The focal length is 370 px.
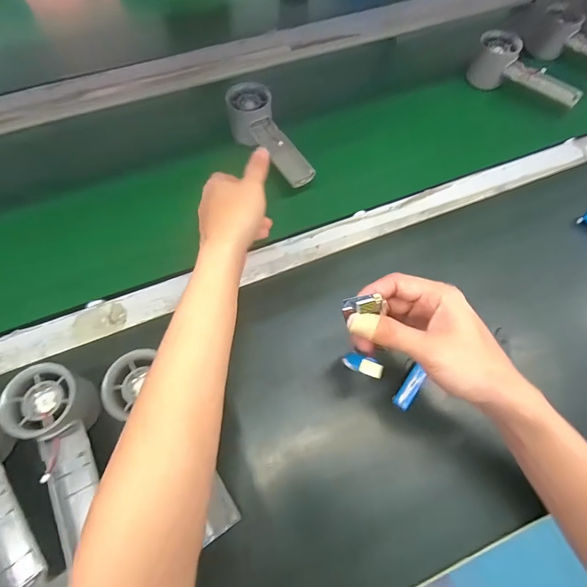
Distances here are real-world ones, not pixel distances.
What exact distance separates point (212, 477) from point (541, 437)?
0.735ft

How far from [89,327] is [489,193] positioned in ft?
1.596

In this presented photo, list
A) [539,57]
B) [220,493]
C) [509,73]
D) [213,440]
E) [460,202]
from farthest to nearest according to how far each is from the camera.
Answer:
[539,57] > [509,73] > [460,202] > [220,493] > [213,440]

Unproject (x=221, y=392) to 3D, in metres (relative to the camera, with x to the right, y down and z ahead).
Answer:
(-0.052, 0.072, 0.270)

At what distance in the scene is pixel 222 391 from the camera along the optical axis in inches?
10.66

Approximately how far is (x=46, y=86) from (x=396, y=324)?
0.600 meters

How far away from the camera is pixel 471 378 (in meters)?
0.253

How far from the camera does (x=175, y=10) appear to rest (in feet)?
3.297

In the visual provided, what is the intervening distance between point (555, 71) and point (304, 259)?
535mm

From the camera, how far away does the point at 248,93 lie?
0.476m

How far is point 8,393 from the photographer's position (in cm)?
30.3

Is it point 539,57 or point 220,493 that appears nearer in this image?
point 220,493

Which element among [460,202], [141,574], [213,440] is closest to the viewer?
[141,574]

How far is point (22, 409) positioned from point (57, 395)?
0.086 feet

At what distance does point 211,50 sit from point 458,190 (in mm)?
443

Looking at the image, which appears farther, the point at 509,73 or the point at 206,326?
the point at 509,73

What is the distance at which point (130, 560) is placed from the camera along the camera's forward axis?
0.190 m

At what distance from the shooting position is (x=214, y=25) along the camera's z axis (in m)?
1.049

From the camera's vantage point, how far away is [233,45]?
0.592 metres

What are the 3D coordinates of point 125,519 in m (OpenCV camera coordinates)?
(-0.089, 0.120, 0.198)

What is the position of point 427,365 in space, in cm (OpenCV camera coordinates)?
(9.3, 5.0, 25.8)

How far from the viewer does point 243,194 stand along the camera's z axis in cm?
32.5
